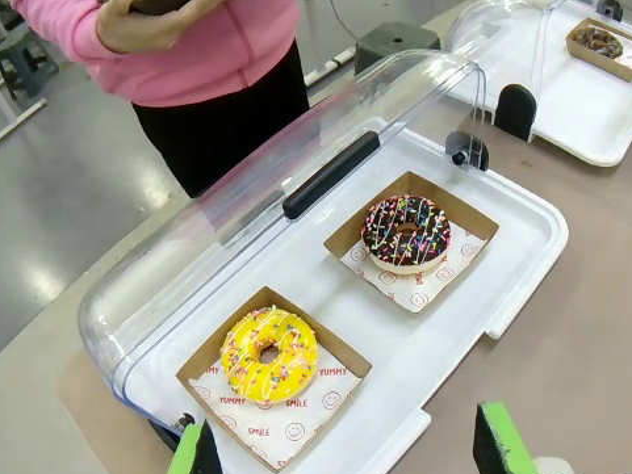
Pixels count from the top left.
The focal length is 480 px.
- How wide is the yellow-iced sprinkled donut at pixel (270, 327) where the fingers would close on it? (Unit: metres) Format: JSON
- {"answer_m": 0.091}
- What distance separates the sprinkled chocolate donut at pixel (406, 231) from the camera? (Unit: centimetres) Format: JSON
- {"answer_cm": 48.5}
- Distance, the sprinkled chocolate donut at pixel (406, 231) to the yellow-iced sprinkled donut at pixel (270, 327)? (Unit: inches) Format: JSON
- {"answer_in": 6.7}
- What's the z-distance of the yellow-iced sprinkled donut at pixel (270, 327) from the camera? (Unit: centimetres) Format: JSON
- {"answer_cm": 44.8}
